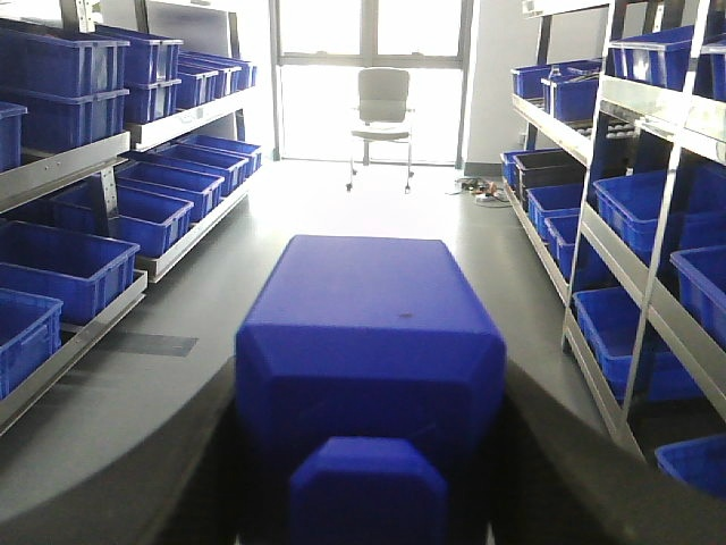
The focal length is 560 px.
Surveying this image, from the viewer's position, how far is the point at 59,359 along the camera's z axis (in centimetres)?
164.8

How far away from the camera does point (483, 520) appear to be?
0.307ft

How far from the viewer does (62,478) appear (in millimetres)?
1472

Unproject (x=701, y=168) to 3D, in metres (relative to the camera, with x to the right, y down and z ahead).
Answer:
(0.763, -0.192, 1.271)

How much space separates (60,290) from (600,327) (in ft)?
5.72

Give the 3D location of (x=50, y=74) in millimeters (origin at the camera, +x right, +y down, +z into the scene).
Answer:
(-885, -511, 1603)

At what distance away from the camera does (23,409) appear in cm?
152.2

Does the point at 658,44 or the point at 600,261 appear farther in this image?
the point at 600,261

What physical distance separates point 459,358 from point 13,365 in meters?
1.65

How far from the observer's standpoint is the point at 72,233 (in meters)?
2.05

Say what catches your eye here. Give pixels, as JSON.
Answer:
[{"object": "single chair", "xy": [382, 107]}]

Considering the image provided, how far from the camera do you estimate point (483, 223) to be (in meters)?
3.60

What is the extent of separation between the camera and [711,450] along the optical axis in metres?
1.19

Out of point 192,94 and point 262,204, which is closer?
point 192,94

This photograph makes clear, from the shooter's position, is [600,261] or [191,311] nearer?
[600,261]

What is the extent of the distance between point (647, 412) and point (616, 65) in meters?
1.00

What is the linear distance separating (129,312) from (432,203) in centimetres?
231.1

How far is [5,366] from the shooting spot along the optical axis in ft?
4.60
